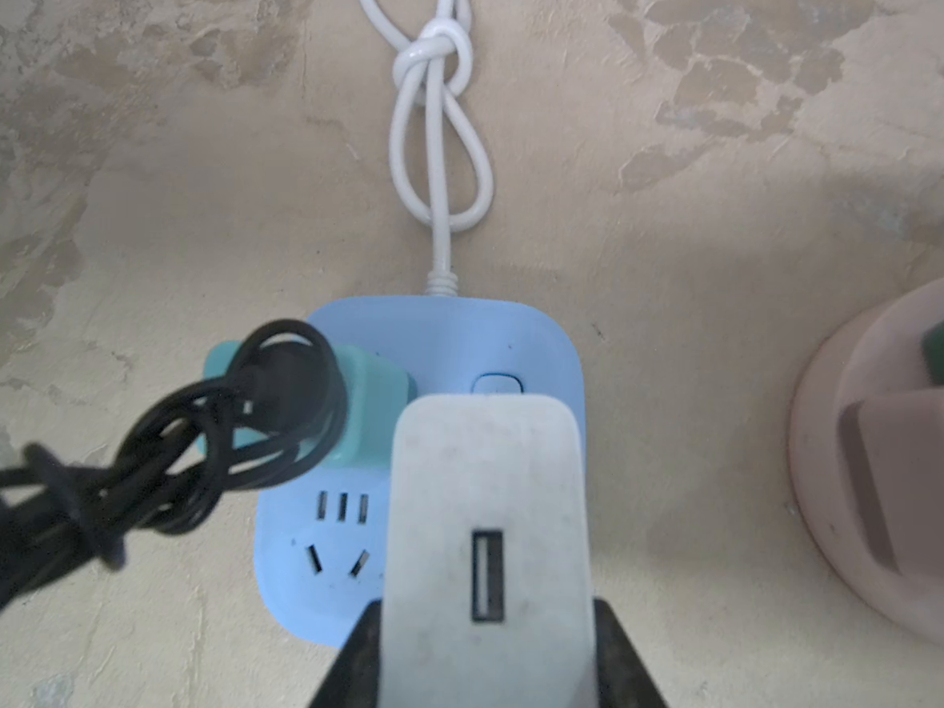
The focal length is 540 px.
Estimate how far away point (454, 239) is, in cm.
20.7
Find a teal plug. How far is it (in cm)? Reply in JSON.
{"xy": [364, 434], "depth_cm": 13.1}
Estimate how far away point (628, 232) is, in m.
0.199
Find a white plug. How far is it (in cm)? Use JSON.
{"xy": [487, 654], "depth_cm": 7.8}
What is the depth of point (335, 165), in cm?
22.0
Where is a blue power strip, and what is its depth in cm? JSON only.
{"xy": [466, 344], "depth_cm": 16.5}
